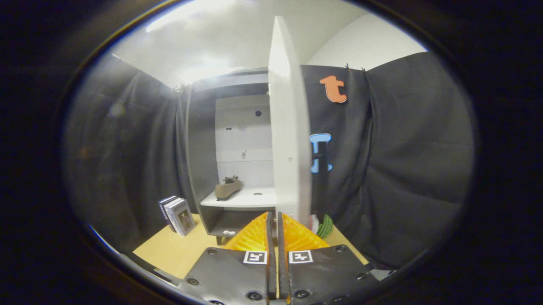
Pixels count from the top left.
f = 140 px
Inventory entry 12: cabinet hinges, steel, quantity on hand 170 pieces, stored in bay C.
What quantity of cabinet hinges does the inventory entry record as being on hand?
The entry records 170 pieces on hand.
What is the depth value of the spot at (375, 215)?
28.0 in
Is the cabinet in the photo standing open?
Yes, the cabinet is open and its interior can be seen.
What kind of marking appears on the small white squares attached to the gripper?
The squares bear black-and-white patterns resembling fiducial markers.
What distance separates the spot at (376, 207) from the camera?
27.7 in
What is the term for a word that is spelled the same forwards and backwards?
Such a word is called a palindrome.
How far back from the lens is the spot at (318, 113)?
32.1 in
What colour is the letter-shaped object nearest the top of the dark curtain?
Orange-red
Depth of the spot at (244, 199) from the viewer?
22.4 in
